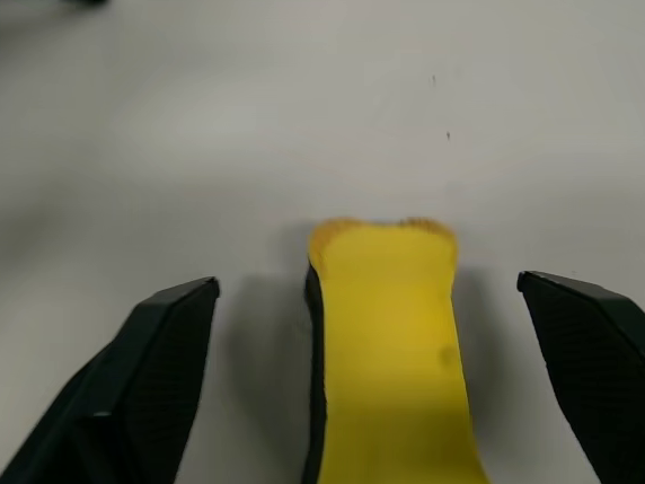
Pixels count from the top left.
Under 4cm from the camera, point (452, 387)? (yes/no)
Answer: no
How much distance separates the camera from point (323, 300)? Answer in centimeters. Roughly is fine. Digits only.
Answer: 10
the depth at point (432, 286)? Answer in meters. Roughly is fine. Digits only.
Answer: 0.11
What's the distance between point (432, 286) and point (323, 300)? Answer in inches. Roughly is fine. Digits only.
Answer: 1
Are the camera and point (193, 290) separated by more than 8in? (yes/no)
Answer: no
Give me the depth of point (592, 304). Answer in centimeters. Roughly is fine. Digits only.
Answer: 8
